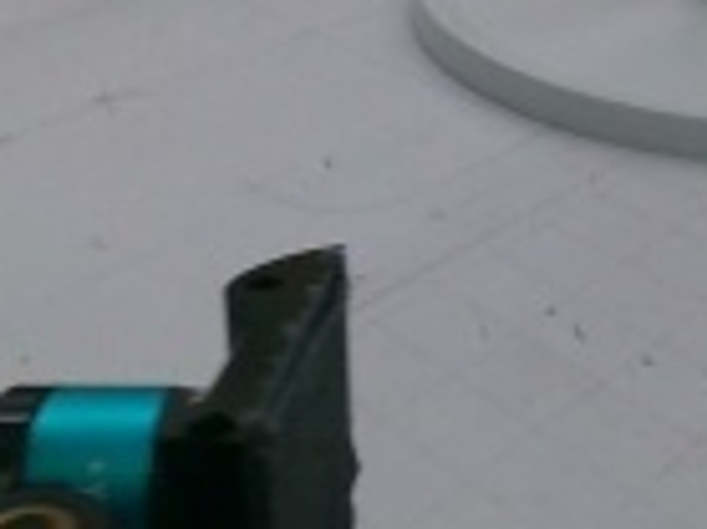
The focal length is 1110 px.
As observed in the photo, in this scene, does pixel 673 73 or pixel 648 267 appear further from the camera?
pixel 673 73

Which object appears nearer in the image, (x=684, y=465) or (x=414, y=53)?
(x=684, y=465)

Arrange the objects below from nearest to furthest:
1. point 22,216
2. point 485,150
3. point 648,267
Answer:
point 648,267 → point 22,216 → point 485,150

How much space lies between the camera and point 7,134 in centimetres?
32.1

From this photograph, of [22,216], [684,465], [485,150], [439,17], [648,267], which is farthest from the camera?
[439,17]

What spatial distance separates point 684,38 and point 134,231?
0.18m

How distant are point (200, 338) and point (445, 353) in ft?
0.17

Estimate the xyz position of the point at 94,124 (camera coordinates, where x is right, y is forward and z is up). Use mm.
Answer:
(-73, 326, 40)

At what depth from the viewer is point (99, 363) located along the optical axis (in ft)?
0.77

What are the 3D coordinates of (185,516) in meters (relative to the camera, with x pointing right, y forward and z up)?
(-0.011, 0.074, -0.017)

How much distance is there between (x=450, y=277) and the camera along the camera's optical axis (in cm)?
25.7

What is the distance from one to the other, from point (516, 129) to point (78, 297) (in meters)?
0.13

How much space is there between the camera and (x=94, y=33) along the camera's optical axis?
384mm

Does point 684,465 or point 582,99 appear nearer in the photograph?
point 684,465

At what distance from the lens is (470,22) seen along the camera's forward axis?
13.96 inches

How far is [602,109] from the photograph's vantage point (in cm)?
30.8

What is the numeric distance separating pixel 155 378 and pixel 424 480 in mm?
62

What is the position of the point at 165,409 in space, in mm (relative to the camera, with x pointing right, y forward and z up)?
(-13, 80, -10)

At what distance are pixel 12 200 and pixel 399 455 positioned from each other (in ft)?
0.45

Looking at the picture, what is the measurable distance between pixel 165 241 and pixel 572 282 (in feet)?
0.32

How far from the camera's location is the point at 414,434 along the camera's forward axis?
0.700 ft

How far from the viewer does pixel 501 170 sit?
299mm

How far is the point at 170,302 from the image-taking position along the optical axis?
252 millimetres
